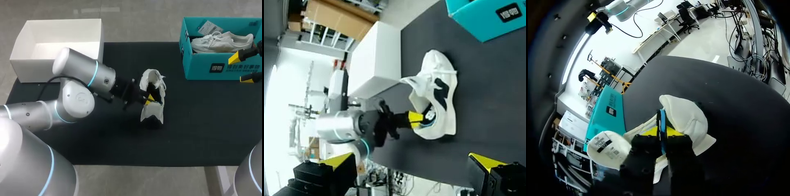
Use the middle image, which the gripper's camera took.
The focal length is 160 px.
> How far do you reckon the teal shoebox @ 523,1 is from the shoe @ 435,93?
roughly 33.7cm
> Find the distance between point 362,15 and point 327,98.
roughly 207.2cm
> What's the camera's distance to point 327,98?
roughly 246.3cm
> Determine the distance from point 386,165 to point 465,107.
roughly 50.5cm
